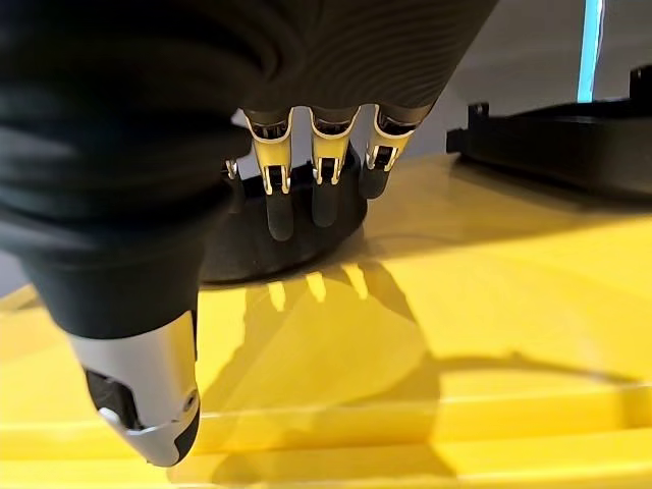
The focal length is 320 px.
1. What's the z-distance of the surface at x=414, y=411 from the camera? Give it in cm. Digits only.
9.7
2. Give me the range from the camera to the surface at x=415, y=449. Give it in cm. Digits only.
9.0
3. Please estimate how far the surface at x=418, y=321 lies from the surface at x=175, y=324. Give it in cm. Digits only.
9.8
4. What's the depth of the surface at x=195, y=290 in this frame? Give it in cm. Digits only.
7.0
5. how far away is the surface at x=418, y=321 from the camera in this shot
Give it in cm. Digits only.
13.2
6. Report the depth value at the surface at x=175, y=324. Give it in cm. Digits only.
6.8
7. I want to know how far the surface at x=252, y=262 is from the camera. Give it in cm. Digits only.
18.9
